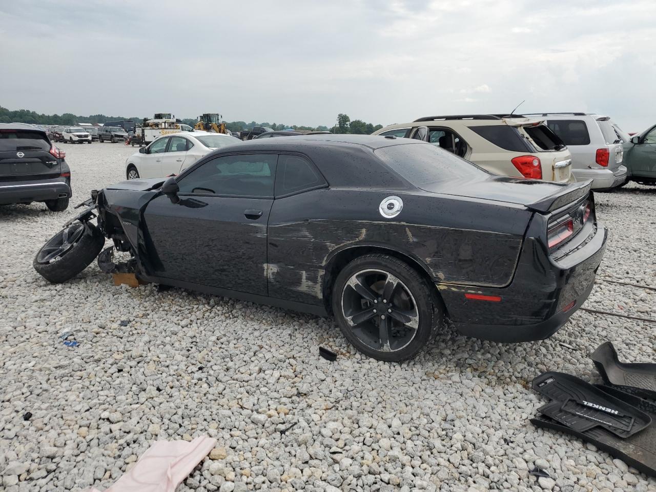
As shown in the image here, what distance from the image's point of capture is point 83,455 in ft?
8.74

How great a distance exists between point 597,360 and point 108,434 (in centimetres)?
309

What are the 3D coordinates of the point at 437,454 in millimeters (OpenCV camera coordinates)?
(587, 1120, 2629)

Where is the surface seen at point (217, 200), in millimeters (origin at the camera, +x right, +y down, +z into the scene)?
(-945, -391, 4176)

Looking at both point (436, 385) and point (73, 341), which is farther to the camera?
point (73, 341)

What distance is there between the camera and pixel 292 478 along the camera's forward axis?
97.3 inches

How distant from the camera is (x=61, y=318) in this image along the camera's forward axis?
176 inches

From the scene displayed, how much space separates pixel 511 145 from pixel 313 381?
16.6 feet

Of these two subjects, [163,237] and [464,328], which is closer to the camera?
[464,328]

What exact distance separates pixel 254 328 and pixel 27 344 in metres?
1.82

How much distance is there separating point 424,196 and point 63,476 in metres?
2.61

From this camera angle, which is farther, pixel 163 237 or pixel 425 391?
pixel 163 237

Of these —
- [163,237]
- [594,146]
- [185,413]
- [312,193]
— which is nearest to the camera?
[185,413]

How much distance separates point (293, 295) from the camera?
382 cm

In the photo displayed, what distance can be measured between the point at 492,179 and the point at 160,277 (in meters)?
3.12

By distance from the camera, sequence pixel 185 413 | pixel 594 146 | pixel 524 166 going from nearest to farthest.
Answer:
1. pixel 185 413
2. pixel 524 166
3. pixel 594 146

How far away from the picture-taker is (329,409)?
3043 mm

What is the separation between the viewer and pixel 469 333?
125 inches

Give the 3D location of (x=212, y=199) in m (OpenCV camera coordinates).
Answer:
(-0.99, -0.40, 4.20)

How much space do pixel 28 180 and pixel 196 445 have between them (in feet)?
25.2

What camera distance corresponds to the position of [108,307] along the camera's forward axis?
4.71 m

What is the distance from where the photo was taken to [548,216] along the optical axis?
2900 millimetres

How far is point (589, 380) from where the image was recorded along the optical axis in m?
3.31
